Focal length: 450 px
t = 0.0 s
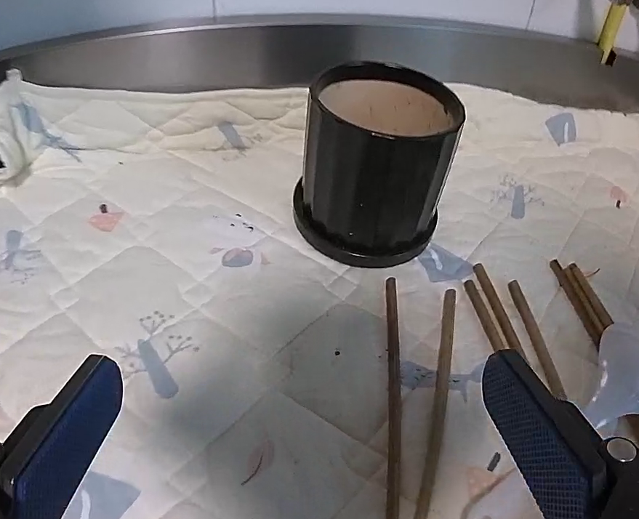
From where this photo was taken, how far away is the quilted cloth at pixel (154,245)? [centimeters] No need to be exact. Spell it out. thirty-two centimetres
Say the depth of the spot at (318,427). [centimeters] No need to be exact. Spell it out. twenty-four centimetres
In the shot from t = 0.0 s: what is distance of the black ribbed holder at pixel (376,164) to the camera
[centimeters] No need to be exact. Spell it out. twenty-six centimetres
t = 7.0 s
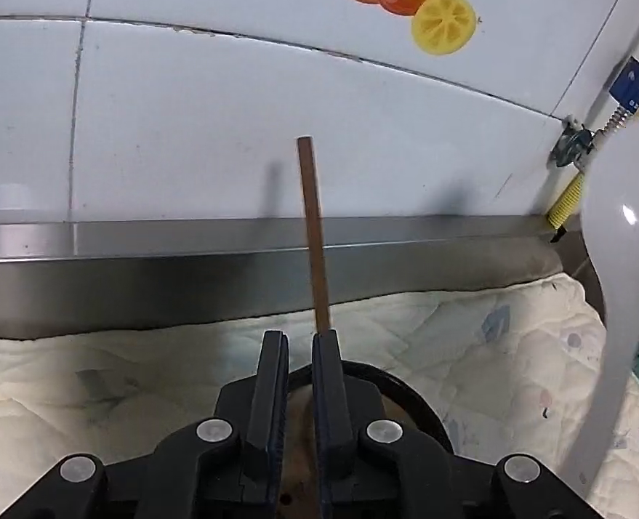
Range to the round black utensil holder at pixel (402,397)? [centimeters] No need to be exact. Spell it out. twenty-three centimetres
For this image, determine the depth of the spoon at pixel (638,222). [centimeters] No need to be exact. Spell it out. eighteen centimetres
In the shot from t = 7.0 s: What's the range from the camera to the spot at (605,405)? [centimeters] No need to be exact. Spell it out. fifteen centimetres
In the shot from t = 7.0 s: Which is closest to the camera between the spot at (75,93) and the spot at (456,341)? the spot at (75,93)
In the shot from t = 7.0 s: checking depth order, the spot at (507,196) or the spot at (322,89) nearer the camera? the spot at (322,89)
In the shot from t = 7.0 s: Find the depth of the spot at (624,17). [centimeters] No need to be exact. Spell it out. twenty-six centimetres
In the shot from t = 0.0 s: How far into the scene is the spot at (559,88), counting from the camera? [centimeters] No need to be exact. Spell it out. forty-five centimetres
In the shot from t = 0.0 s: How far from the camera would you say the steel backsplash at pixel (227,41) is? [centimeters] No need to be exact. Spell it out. thirty-four centimetres
